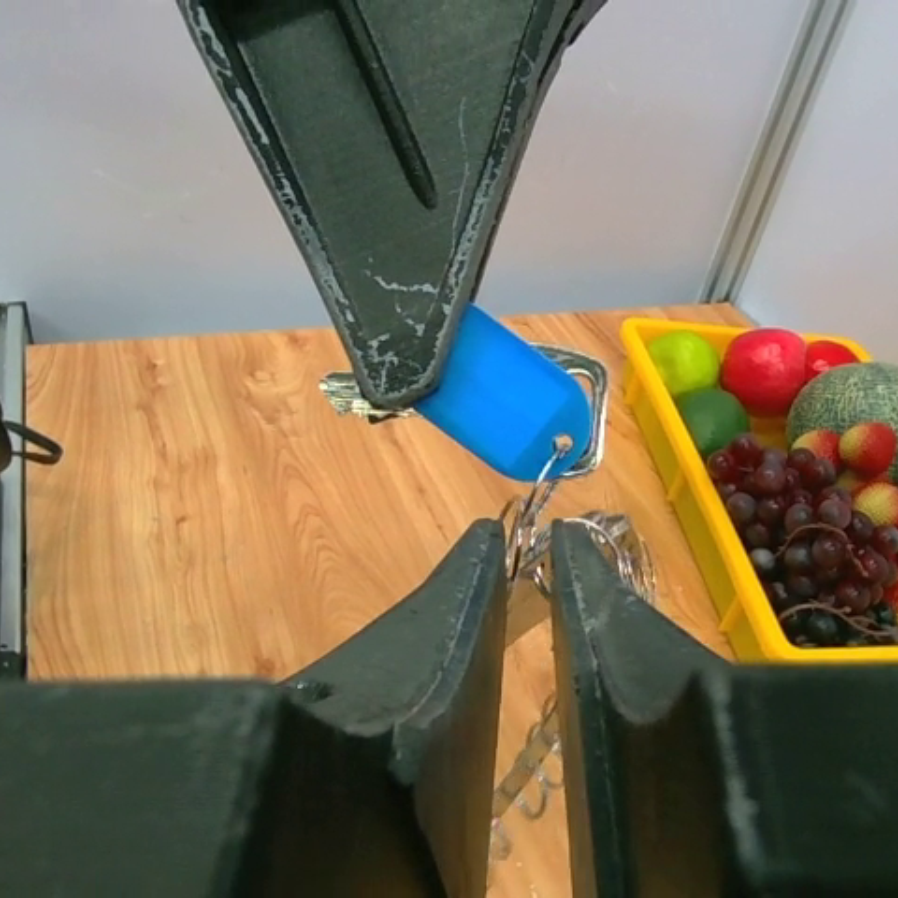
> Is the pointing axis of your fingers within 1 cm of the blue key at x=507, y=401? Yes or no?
no
